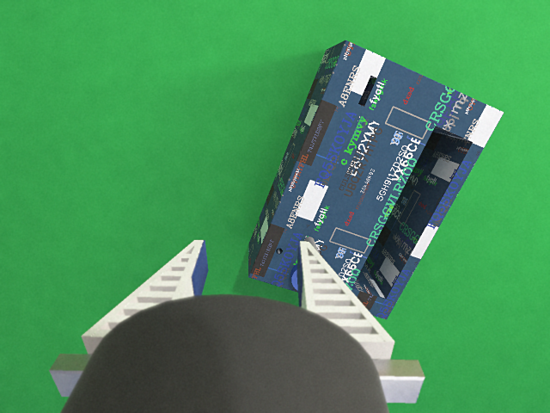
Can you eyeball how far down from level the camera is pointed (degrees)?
71

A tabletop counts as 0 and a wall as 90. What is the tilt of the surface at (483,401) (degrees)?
0

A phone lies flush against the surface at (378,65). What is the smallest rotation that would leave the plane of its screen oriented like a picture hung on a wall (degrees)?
90

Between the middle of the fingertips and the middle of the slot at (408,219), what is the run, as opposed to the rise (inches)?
4

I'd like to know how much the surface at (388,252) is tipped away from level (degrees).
90

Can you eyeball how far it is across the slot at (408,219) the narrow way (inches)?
1

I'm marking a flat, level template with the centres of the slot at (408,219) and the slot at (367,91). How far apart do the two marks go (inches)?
4

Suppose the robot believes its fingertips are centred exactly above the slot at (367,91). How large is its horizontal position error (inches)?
4

